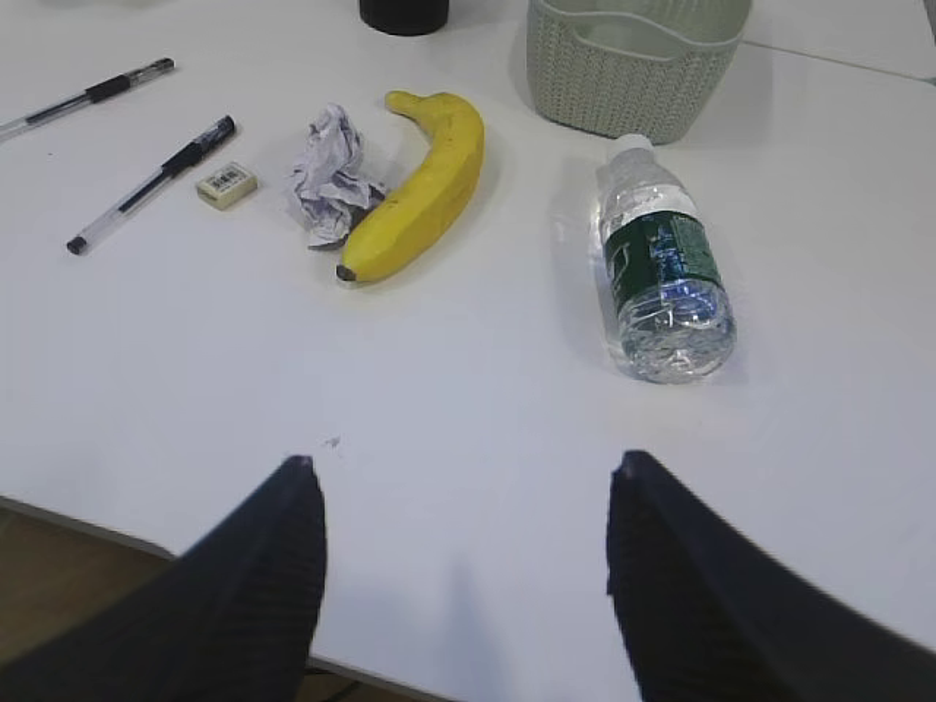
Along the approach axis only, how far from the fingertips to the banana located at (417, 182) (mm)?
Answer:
About 342 millimeters along the axis.
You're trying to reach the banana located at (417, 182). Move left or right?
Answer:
The answer is left.
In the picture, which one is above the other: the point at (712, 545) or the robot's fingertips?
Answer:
The robot's fingertips appear above the point at (712, 545) in the picture.
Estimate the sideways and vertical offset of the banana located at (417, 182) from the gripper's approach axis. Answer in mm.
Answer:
It's 23 millimeters left and 31 millimeters down.
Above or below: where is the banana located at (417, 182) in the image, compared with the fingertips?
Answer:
In the image, the banana located at (417, 182) is above the fingertips.
